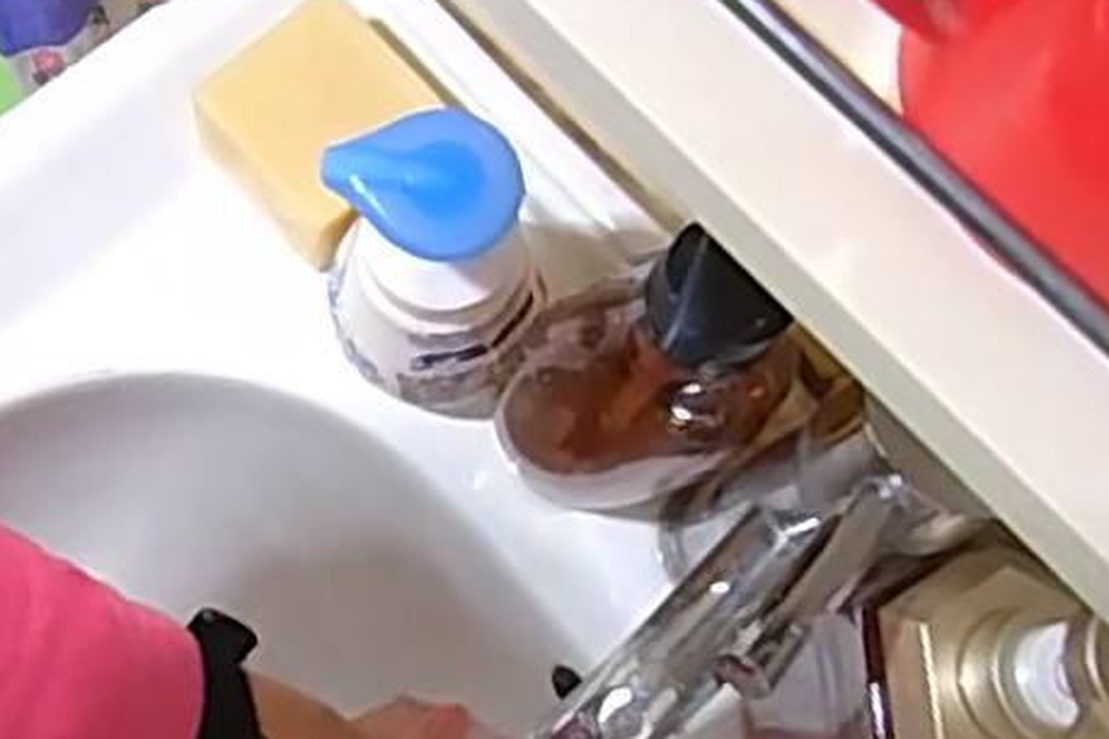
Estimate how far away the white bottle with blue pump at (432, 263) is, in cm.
46.5
